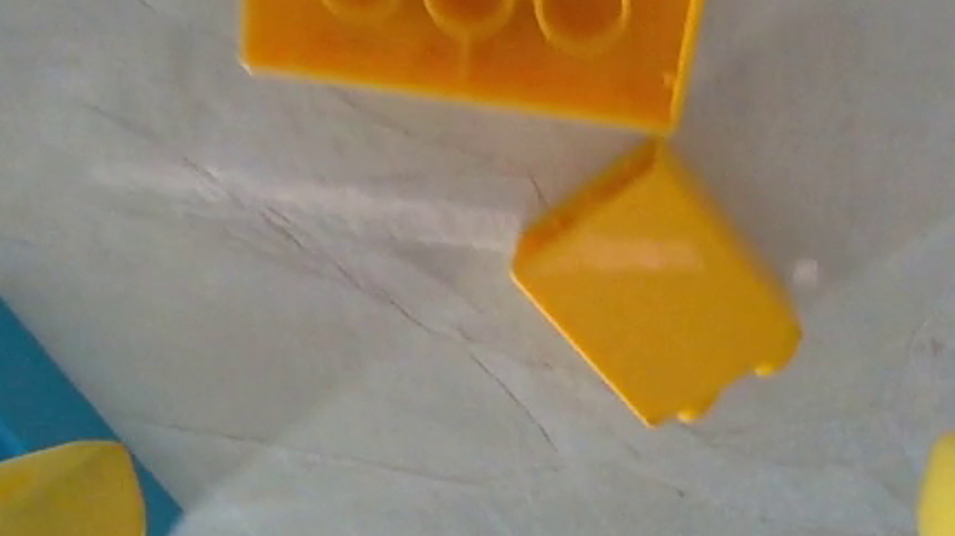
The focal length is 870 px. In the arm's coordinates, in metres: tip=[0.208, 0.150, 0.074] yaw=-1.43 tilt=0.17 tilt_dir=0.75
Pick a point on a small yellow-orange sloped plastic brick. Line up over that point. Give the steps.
Small yellow-orange sloped plastic brick: pixel (656, 281)
Going straight down, the gripper lands at: (555, 276)
Gap right in the picture ≈ 0.016 m
Gap up in the picture ≈ 0.000 m
Picture right, in the arm's axes = (cos(yaw), sin(yaw)) = (cos(-1.43), sin(-1.43)) = (0.140, -0.990)
Picture up, in the arm's axes = (-sin(yaw), cos(yaw)) = (0.990, 0.140)
Move = gap right × picture right + gap up × picture up = 0.016 × (0.140, -0.990) + 0.000 × (0.990, 0.140) = (0.002, -0.016) m
Goal = tip + move = (0.208, 0.150) + (0.002, -0.016) = (0.210, 0.134) m
Length of the move = √(0.002² + (-0.016)²) = 0.016 m
Lined up before moving (within 0.02 m)? 0.016 < 0.02, so yes
